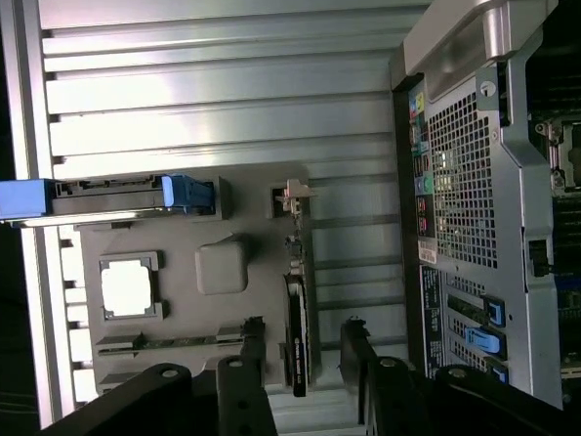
### From where this photo was taken, how far away is the spot at 359,202?
A. 186 mm
B. 370 mm
B.

### What is the direct line distance between the gpu located at 300,350 and the spot at 171,254?
A. 18 mm
B. 75 mm
C. 37 mm
D. 153 mm
D.

### Who is nearer to the camera, the spot at 520,421 or the gpu located at 300,350?
A. the spot at 520,421
B. the gpu located at 300,350
A.

### how far apart the spot at 2,236 and the spot at 359,202
A. 1246 mm
B. 2707 mm
C. 574 mm
A.

### Distance of the spot at 494,205 from the lens?
A. 230 mm
B. 451 mm
A.

### Distance of the spot at 2,236 from the lens?
A. 582 mm
B. 2315 mm
C. 1161 mm
D. 292 mm
C.

